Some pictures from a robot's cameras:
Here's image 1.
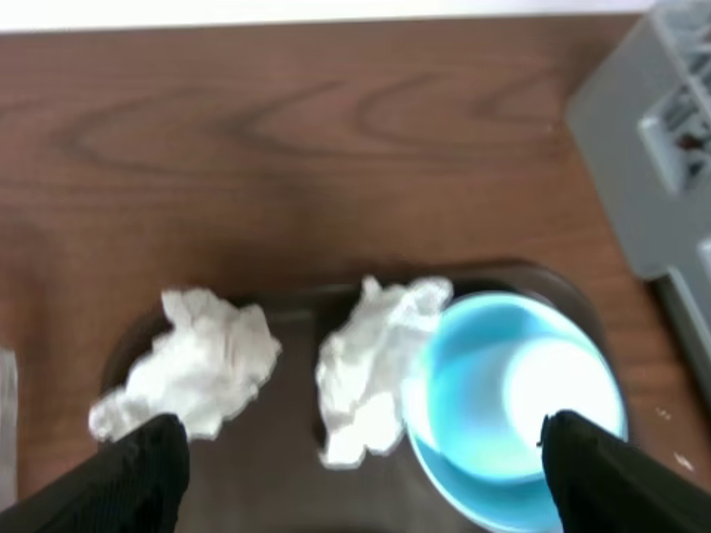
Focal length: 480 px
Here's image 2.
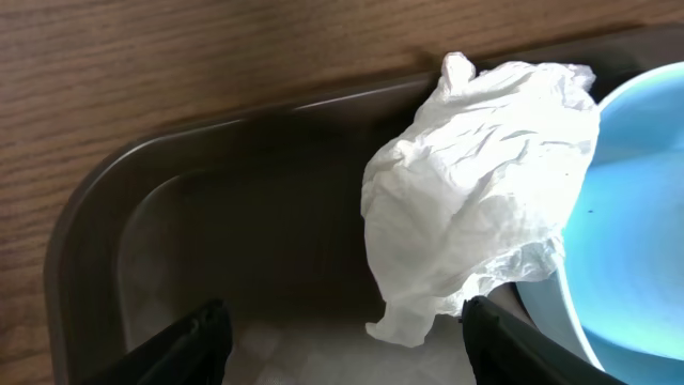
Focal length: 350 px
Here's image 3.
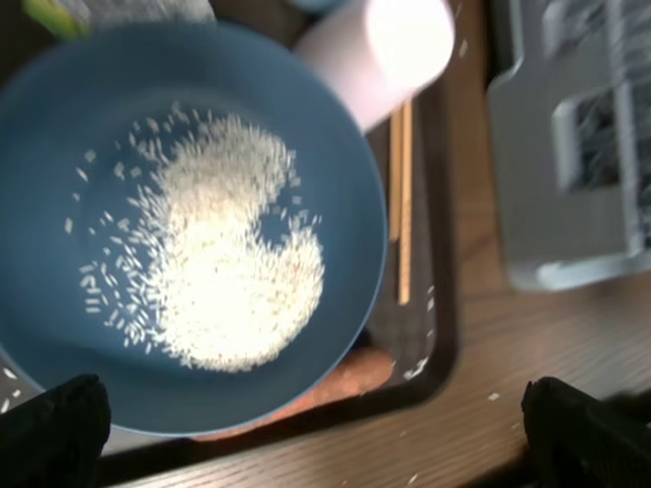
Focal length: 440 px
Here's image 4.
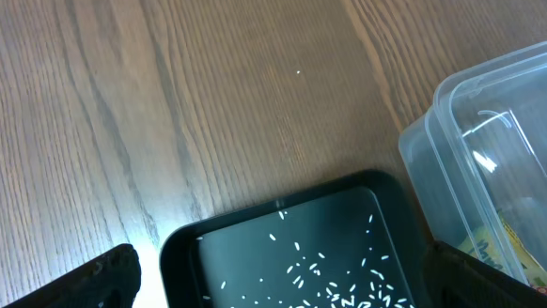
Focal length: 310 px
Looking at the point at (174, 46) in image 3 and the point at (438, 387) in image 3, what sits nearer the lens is the point at (174, 46) in image 3.
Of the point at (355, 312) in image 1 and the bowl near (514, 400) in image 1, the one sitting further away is the point at (355, 312) in image 1.
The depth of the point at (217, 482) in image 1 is 25.4 centimeters.
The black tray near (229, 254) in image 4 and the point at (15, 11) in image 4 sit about 32.0 centimeters from each other.
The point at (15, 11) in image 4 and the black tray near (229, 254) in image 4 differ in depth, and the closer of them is the black tray near (229, 254) in image 4.
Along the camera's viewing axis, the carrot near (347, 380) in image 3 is 26.5 centimeters out.
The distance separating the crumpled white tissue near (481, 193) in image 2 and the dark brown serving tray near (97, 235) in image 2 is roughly 13.5 centimeters.
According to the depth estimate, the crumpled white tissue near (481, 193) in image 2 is 9.7 centimeters from the camera.
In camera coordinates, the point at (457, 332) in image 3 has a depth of 32.2 centimeters.
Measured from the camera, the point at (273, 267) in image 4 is 25.6 centimeters away.
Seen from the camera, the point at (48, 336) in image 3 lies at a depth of 20.8 centimeters.
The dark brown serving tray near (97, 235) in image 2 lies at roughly 12.9 centimeters from the camera.
